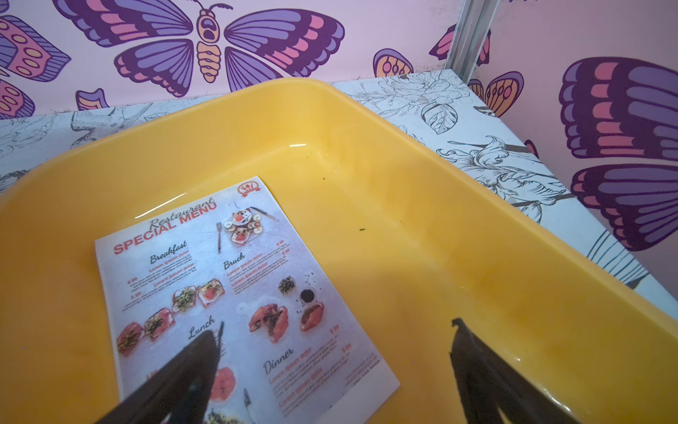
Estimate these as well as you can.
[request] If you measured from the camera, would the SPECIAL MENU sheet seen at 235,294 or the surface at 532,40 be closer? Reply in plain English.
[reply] The SPECIAL MENU sheet seen at 235,294.
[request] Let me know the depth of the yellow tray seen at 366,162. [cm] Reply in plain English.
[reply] Roughly 21.9 cm from the viewpoint.
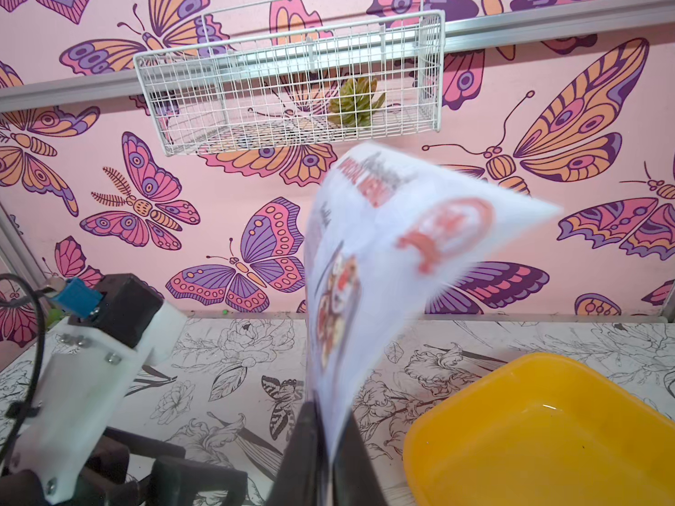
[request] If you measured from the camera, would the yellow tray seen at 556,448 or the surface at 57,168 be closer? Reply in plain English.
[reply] The yellow tray seen at 556,448.
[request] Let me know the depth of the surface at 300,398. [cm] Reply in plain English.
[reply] Roughly 43.8 cm from the viewpoint.
